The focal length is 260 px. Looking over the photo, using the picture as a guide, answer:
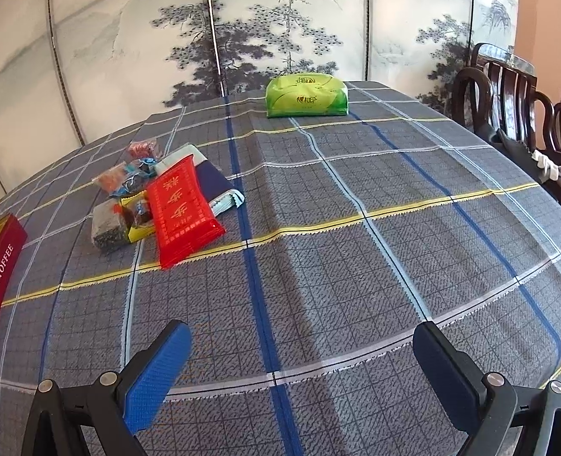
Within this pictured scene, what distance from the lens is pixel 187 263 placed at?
8.05 inches

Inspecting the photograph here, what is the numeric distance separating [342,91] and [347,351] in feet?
1.28

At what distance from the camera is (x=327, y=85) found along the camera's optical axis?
39.6 centimetres

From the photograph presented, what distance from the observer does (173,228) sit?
0.21 metres

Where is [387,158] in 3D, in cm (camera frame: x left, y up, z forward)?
(-12.9, 8.7, 29.7)

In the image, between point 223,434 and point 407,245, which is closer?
point 223,434

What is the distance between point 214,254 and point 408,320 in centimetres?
15.4

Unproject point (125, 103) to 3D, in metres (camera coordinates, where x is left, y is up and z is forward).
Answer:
(0.476, 0.382, 0.634)

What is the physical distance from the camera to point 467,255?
17.8 cm

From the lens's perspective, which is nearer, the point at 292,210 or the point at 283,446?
the point at 283,446

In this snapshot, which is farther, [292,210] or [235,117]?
[235,117]

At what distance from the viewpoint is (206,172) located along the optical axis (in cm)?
26.2

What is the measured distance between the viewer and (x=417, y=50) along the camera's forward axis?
722 mm

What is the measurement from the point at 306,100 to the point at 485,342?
0.40m

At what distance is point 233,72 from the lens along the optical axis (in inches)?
26.26

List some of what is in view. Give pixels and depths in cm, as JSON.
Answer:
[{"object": "red packet", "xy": [183, 212], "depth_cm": 21.7}, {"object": "green pack", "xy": [306, 95], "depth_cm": 38.8}]

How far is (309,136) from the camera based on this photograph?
13.53 inches

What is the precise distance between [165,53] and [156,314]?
72.7 centimetres
